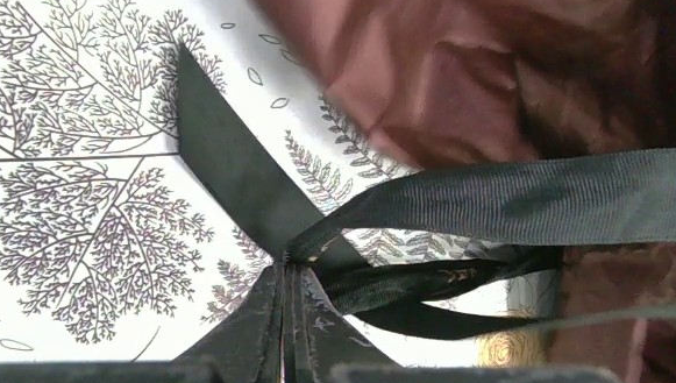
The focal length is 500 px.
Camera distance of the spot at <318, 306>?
~10.4 cm.
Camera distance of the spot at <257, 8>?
~16.9 cm.
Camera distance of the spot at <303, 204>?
~17.5 cm.
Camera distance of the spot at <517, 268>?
~21.8 cm.
